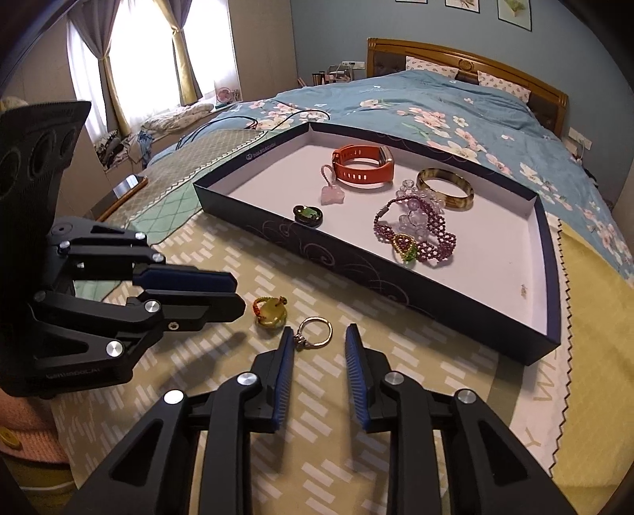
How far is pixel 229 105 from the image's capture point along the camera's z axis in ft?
6.07

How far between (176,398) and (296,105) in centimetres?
111.9

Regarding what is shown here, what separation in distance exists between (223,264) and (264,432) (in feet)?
0.43

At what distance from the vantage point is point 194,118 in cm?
160.6

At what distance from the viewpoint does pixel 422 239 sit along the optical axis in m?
0.17

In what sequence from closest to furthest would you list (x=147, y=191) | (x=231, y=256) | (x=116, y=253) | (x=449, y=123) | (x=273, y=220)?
(x=116, y=253) → (x=273, y=220) → (x=231, y=256) → (x=147, y=191) → (x=449, y=123)

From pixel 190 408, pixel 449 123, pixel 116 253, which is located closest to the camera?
pixel 190 408

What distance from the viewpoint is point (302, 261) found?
0.17m

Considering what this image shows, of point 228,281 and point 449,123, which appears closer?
point 228,281

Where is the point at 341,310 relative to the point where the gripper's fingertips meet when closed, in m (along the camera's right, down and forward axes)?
(0.012, -0.015, 0.012)

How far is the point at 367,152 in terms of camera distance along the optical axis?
24.4cm

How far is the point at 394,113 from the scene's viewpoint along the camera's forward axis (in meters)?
0.52

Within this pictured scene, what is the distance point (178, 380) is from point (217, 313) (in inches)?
2.05

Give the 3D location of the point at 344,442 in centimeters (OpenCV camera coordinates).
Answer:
(1.2, 7.9, 9.4)

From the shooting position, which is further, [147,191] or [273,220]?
[147,191]

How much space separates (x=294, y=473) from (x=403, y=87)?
5.464ft

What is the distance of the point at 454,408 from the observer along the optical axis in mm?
62

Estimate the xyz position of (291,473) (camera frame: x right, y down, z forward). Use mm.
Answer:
(-12, 93, 85)

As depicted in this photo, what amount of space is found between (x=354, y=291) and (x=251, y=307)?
0.06m

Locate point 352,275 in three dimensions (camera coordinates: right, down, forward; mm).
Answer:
(20, 0, 148)

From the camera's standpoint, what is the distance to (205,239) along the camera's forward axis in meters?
0.19

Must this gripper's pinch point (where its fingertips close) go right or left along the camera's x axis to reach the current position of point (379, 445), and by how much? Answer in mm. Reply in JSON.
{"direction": "right", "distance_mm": 28}

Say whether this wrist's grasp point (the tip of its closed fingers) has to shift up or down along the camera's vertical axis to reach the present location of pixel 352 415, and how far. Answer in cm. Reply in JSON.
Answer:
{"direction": "down", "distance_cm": 3.2}

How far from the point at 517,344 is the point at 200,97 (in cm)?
276.8

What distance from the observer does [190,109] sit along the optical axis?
1.57 metres

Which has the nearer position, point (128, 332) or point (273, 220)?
point (128, 332)

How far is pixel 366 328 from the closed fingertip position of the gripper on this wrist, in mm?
27
